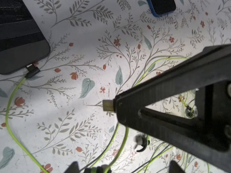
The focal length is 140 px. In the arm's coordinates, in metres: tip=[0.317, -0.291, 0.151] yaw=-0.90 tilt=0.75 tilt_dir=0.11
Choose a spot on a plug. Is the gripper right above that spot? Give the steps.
Plug: at (108, 106)
Going straight down, the gripper lands at: (84, 137)
Offset right in the picture: about -0.012 m (measured in the arm's xy plane; from this camera angle, the point appears right of the landing spot)
Offset up in the picture: about 0.040 m
Picture right, in the arm's axes = (cos(yaw), sin(yaw)) = (cos(-0.90), sin(-0.90)) = (0.622, -0.783)
Picture up, in the arm's axes = (-sin(yaw), cos(yaw)) = (0.783, 0.622)
Move = offset right * picture right + offset up * picture up = -0.012 * (0.622, -0.783) + 0.040 * (0.783, 0.622) = (0.024, 0.034) m
Target = tip + move = (0.317, -0.291) + (0.024, 0.034) = (0.341, -0.257) m
Distance to move = sqrt(0.024^2 + 0.034^2) = 0.042 m
Lined up (within 0.02 m)? 0.042 >= 0.02, so no
